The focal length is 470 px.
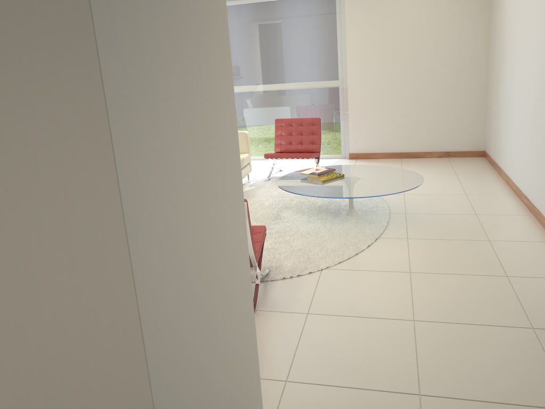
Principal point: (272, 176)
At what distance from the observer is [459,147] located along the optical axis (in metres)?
7.29

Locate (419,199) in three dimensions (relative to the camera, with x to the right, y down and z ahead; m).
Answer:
(1.70, 0.26, 5.46)

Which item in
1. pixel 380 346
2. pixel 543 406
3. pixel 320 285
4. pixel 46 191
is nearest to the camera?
pixel 46 191

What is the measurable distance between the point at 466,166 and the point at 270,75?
3.36 meters

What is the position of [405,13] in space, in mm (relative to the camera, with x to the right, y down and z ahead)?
(1968, -2415, 6982)

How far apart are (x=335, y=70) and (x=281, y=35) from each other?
1029 millimetres

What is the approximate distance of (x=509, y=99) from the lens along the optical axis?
18.6 feet

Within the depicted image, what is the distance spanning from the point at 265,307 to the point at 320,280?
550 millimetres

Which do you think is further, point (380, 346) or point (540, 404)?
point (380, 346)

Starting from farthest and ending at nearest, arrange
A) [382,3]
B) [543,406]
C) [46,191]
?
[382,3]
[543,406]
[46,191]

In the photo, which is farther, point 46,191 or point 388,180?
point 388,180

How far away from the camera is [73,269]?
1.09m

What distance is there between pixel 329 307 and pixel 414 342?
65 cm

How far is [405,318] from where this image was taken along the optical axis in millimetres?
3089

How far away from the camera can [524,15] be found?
16.4 ft

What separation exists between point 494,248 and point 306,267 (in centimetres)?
162

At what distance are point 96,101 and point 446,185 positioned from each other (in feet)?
18.4

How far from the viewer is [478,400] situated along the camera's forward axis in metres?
2.34

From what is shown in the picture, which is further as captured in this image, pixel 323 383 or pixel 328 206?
pixel 328 206

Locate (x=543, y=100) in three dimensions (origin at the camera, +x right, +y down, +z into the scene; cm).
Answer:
(254, -71, 442)

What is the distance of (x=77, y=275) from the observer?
1090 mm

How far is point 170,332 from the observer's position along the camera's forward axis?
1.23 metres

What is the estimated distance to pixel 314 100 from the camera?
25.3 feet
